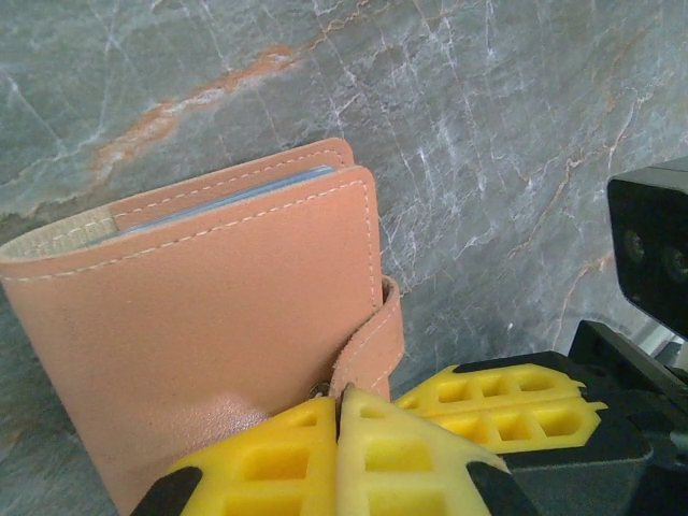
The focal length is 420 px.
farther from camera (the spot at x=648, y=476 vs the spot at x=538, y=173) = The spot at x=538, y=173.
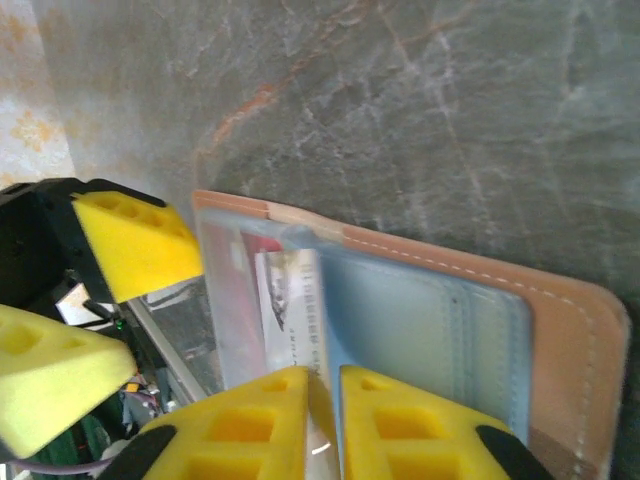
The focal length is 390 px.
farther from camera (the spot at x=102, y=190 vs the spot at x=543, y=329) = The spot at x=102, y=190.
